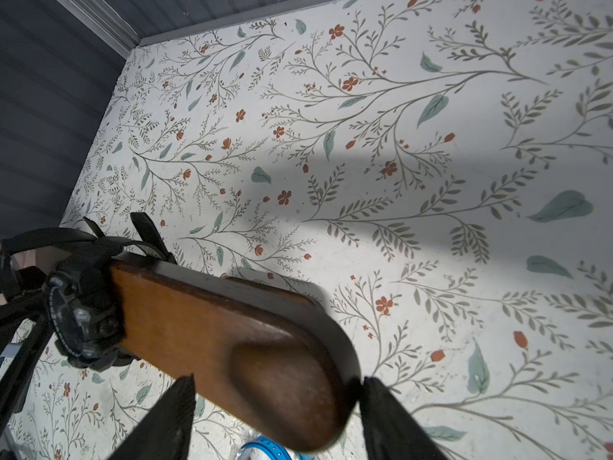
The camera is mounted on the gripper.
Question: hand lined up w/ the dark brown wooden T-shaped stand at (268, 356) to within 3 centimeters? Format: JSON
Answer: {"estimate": true}

